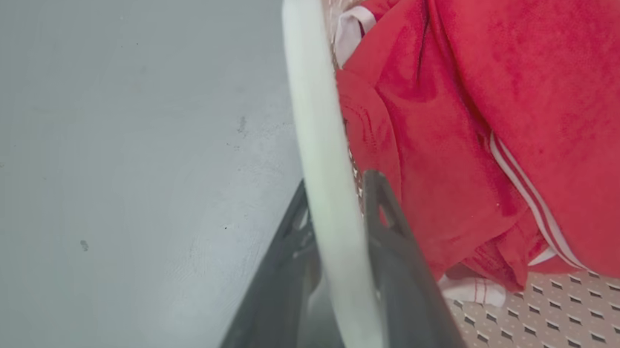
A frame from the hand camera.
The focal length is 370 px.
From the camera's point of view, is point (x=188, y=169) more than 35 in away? nope
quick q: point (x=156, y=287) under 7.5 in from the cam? nope
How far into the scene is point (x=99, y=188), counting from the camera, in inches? 18.4
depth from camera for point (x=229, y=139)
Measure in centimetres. 45.6
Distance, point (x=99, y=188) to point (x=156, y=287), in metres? 0.138
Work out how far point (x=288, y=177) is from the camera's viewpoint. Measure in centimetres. 45.1
